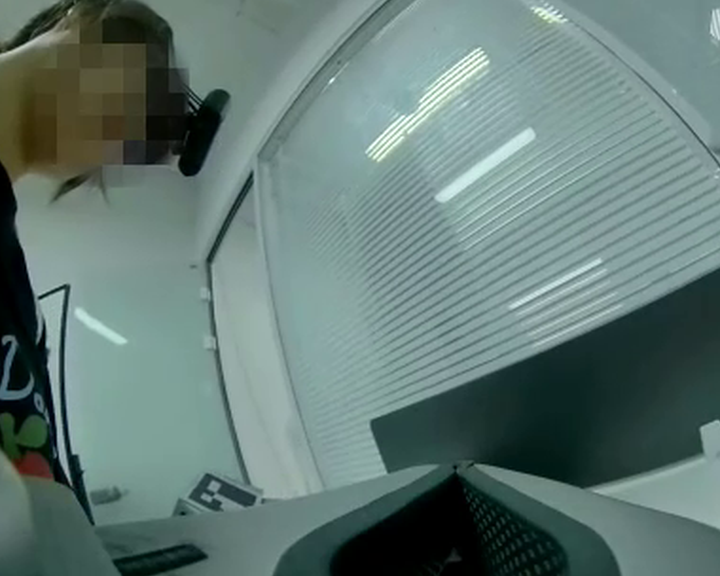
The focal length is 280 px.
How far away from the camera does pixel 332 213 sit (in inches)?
35.56

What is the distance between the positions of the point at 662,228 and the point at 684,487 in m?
0.38

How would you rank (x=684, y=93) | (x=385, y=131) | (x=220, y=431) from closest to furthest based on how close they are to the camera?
(x=684, y=93)
(x=385, y=131)
(x=220, y=431)

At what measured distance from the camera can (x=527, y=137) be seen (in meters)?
0.46

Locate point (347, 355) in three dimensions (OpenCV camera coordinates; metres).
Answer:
(-0.037, 0.178, 0.771)

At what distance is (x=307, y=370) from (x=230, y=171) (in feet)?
4.72

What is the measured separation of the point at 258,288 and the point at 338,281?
1109mm

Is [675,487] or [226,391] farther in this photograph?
[226,391]

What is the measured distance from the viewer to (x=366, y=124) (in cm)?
85.3

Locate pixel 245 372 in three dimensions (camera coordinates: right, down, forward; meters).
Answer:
(-0.784, 0.538, 1.928)

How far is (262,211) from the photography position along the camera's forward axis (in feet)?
4.28

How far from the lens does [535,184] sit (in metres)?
0.44

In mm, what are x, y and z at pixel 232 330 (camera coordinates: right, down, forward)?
(-834, 257, 1894)

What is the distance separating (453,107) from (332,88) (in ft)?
2.22

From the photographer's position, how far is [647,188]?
0.29m

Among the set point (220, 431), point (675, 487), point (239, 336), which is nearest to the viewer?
point (675, 487)

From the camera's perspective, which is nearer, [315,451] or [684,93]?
[684,93]

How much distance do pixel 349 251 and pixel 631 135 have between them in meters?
0.70

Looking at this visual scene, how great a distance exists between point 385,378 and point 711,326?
2.078 ft

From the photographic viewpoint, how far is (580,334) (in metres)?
0.32

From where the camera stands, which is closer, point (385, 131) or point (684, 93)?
point (684, 93)

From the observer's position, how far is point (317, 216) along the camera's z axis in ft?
3.18

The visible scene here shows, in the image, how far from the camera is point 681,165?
0.24 meters
